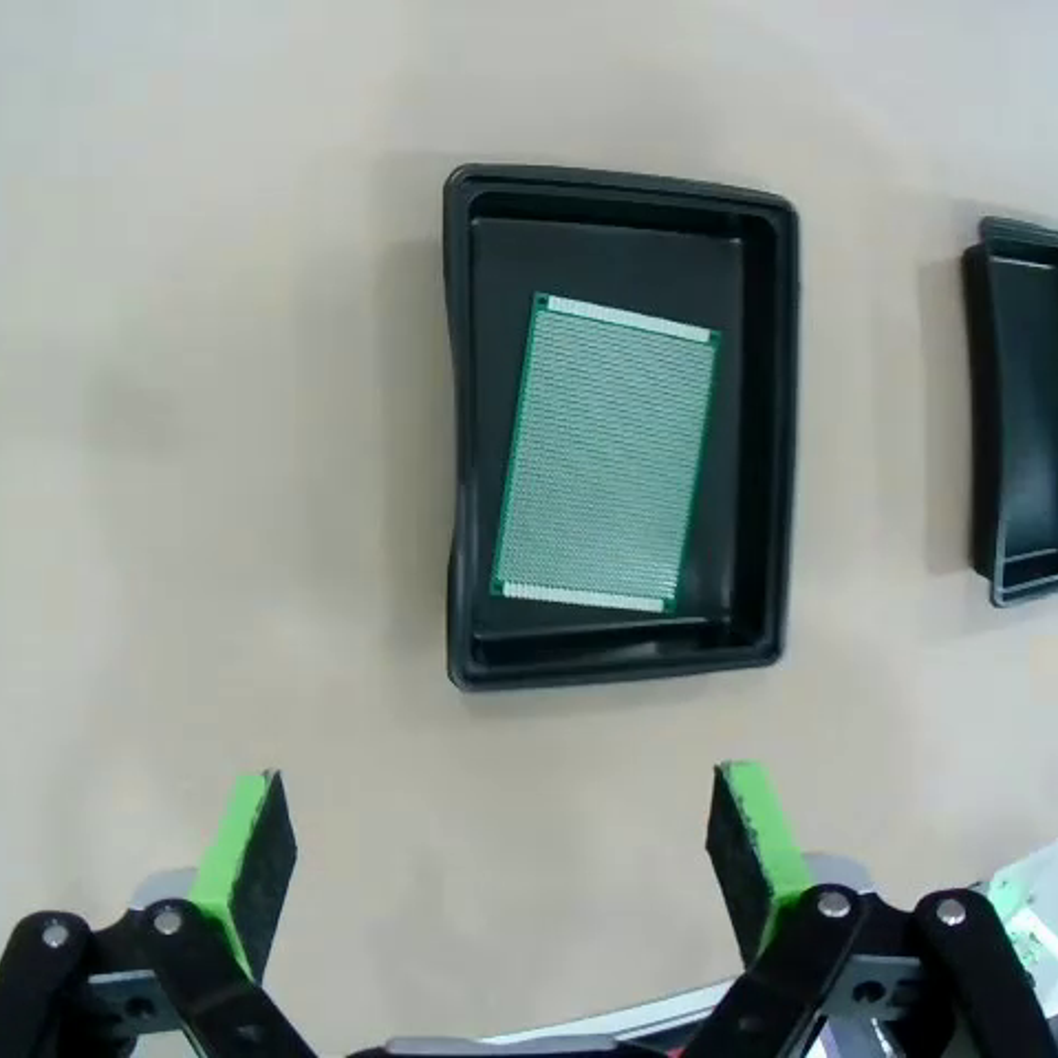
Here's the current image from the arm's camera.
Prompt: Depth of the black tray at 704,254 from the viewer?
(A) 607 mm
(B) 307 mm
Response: B

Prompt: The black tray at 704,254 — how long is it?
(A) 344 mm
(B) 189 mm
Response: B

